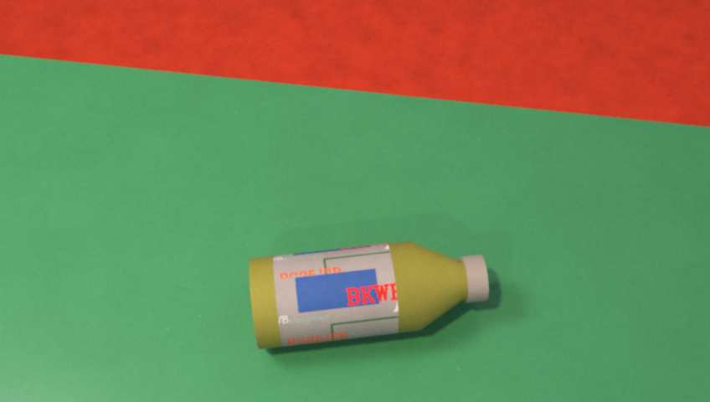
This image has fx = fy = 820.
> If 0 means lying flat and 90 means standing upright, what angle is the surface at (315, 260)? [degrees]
22
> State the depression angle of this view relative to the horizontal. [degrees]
54
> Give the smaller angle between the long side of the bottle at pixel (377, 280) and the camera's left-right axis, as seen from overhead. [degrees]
7
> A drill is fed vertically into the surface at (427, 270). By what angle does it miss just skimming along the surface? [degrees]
60
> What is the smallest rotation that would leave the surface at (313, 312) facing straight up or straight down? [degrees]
49
